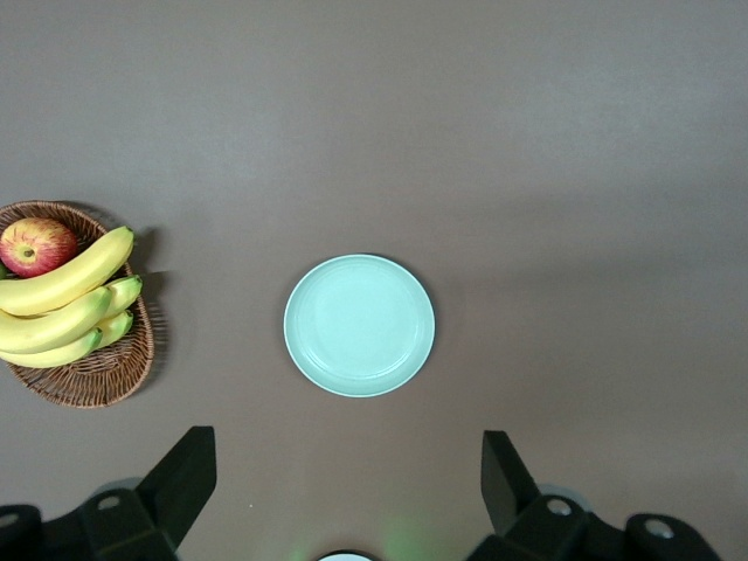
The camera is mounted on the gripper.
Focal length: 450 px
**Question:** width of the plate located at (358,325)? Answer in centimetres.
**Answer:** 20.2 centimetres

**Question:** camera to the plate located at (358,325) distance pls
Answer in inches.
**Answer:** 24.4 inches

